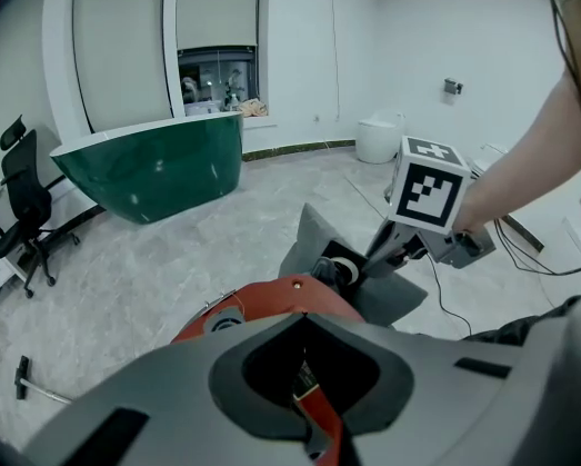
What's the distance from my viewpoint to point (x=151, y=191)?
I'd say 806 mm.
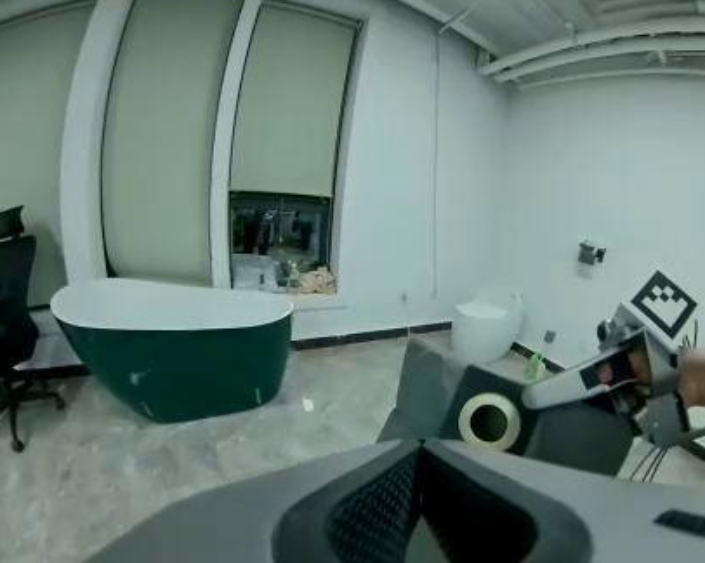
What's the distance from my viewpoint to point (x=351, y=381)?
I'd say 1636 mm.
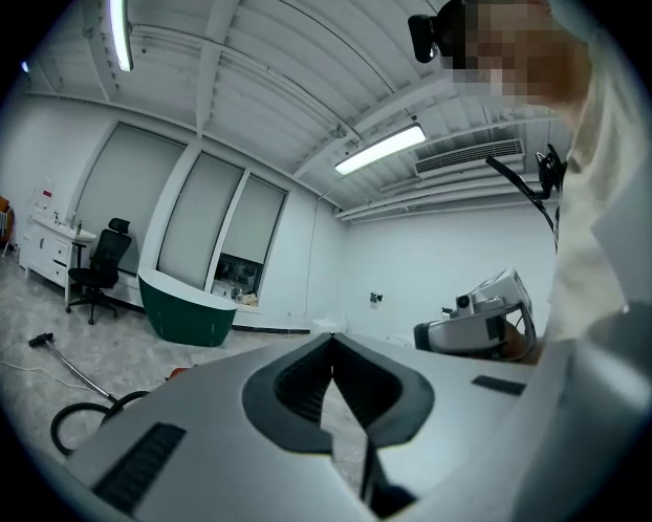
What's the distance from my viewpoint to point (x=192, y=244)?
I'd say 1946 mm.
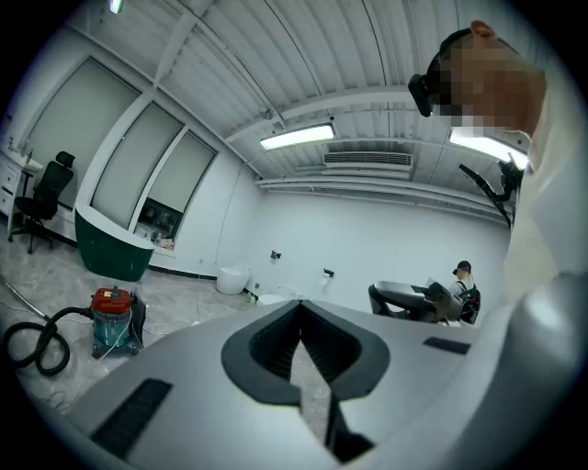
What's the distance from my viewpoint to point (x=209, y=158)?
I'd say 2332 mm.
